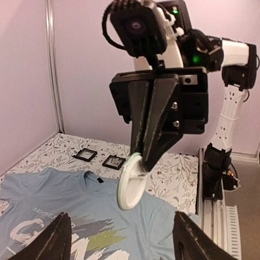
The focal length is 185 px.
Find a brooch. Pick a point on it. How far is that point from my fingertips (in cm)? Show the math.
Where the fingertips would meet: at (122, 221), depth ≈ 9.4 cm
Brooch: at (131, 184), depth ≈ 12.0 cm
Forward = object depth − fingertip depth = 12.0 − 9.4 = 2.6 cm
Right of the fingertips ≈ 0.6 cm
Down from the fingertips ≈ -1.3 cm
Total distance = √(forward² + right² + down²) = √(2.6² + 0.6² + (-1.3)²) = 3.0 cm
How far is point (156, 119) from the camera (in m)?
0.142
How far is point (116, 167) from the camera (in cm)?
67.8
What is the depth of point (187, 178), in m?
0.611
